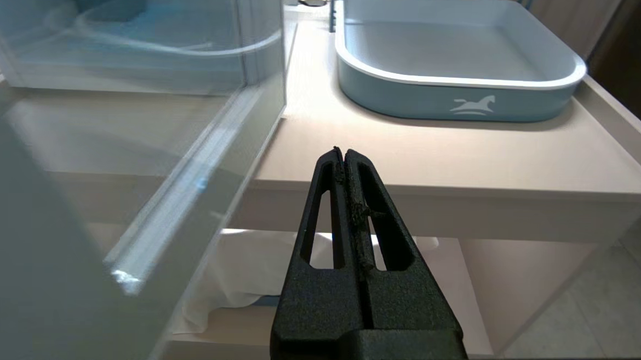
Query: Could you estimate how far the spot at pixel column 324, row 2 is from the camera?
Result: About 79 cm
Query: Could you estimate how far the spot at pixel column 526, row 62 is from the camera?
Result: About 60 cm
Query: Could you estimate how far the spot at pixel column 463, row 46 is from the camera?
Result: About 65 cm
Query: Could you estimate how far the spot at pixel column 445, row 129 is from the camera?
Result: About 46 cm
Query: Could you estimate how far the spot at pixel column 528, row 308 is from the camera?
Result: About 63 cm
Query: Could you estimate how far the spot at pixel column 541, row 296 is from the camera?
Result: About 59 cm
